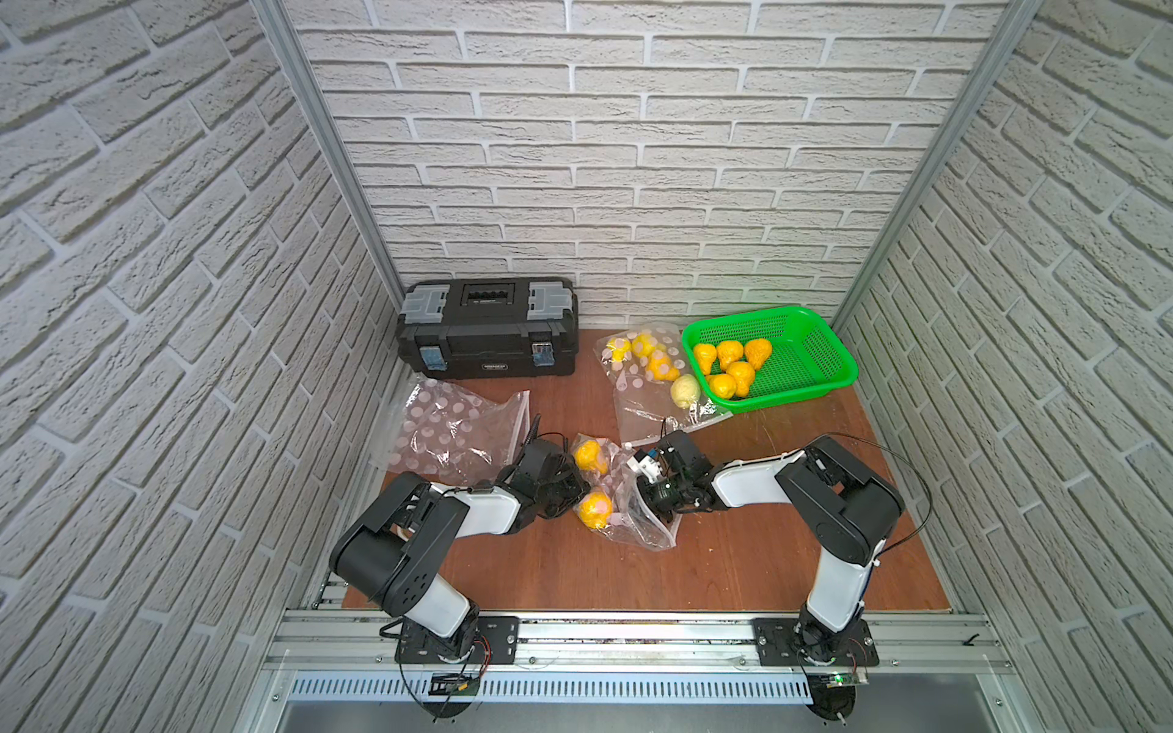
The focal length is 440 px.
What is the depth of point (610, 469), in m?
0.943
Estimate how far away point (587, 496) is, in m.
0.859
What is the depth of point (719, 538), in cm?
87.1
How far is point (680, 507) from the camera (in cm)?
81.4
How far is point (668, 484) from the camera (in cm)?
82.0
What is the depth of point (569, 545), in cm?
85.5
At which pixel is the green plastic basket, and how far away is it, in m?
(781, 355), 1.164 m
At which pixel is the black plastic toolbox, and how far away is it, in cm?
(476, 328), 98.8 cm
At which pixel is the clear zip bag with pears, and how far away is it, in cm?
(642, 364), 107.7 cm
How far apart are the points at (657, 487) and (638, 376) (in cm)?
34.0
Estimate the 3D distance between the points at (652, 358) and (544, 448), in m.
0.414
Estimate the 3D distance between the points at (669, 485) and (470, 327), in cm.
54.7
